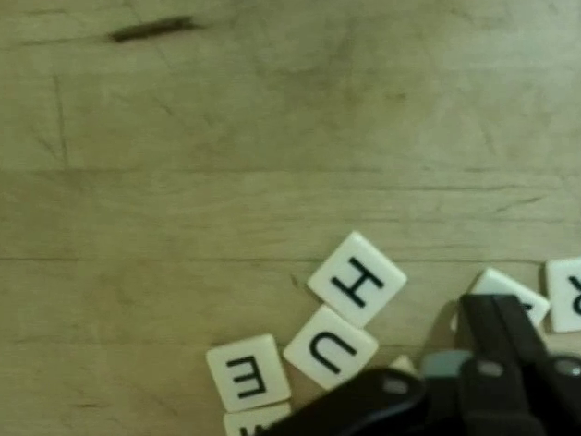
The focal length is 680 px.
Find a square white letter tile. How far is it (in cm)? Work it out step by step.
Location: (502, 283)
Opposite edges: (478, 279), (547, 313)
Size in the image = √((547 - 478)² + (313 - 279)²) = 77 px
True size ≈ 2.0 cm
Depth = focal length · true size / size in the image = 680 · 2.0 / 77 = 17.7 cm
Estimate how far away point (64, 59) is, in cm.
16.6
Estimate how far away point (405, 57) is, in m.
0.161
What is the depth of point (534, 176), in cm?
16.6
